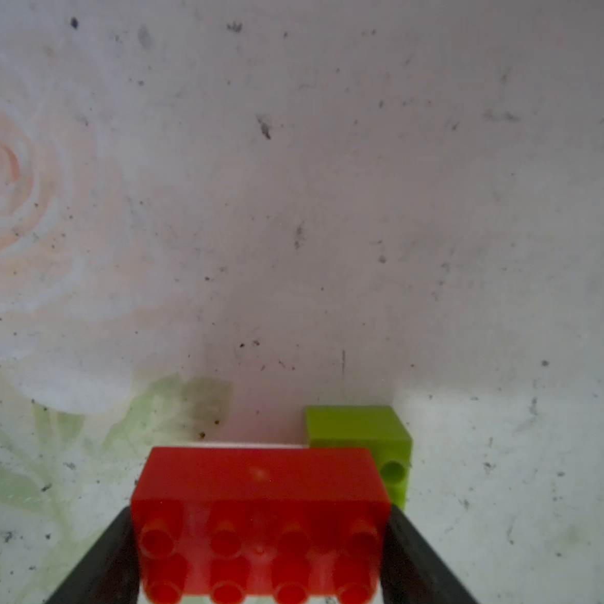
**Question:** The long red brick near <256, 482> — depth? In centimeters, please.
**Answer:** The long red brick near <256, 482> sits 8.7 centimetres from the camera.

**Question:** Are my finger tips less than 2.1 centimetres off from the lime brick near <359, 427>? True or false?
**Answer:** False

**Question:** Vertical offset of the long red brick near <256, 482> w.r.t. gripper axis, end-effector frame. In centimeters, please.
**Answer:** The gripper's vertical error to the long red brick near <256, 482>, expressed in its own frame, is 1.6 centimetres up.

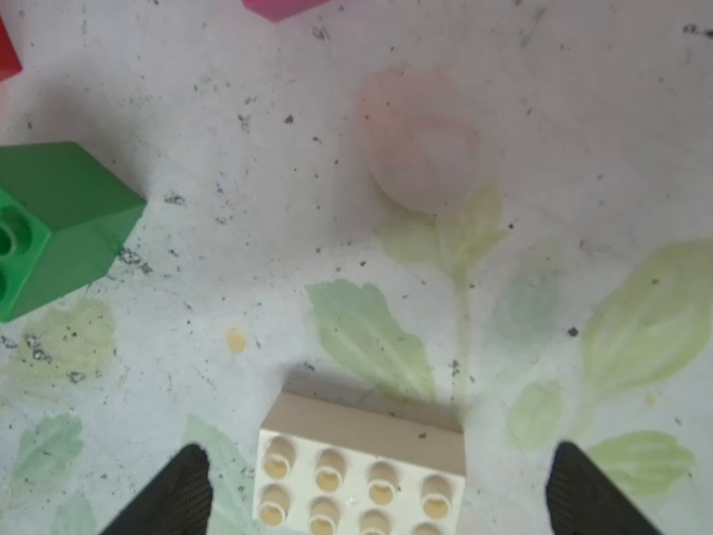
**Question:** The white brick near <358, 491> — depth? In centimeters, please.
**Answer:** The white brick near <358, 491> sits 14.0 centimetres from the camera.

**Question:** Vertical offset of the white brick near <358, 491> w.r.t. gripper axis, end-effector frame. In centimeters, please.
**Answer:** The gripper's vertical error to the white brick near <358, 491>, expressed in its own frame, is 4.8 centimetres down.

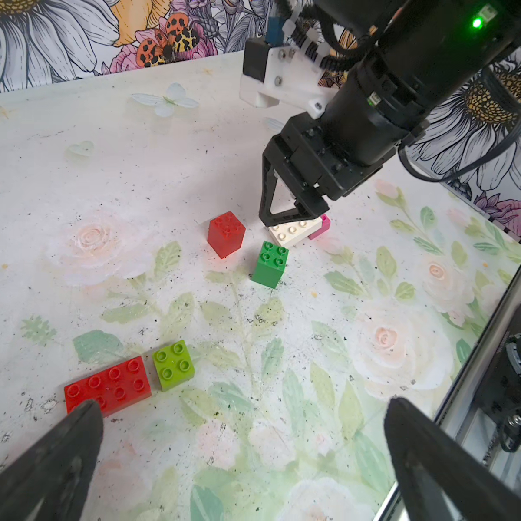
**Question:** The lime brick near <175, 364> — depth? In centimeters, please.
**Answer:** The lime brick near <175, 364> sits 26.4 centimetres from the camera.

